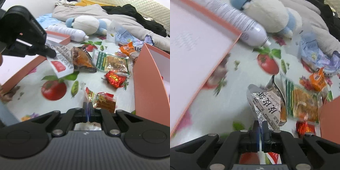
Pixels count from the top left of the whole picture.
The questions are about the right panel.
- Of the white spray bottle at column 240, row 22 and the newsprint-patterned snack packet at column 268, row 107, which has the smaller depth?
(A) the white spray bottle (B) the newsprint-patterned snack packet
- B
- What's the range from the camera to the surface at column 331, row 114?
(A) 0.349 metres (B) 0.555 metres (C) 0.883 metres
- A
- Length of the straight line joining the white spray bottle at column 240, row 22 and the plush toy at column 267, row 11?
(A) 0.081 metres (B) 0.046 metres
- A
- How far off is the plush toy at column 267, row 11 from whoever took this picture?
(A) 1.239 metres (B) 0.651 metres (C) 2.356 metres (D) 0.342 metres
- D
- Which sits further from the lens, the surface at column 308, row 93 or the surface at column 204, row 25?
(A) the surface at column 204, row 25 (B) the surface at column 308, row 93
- B
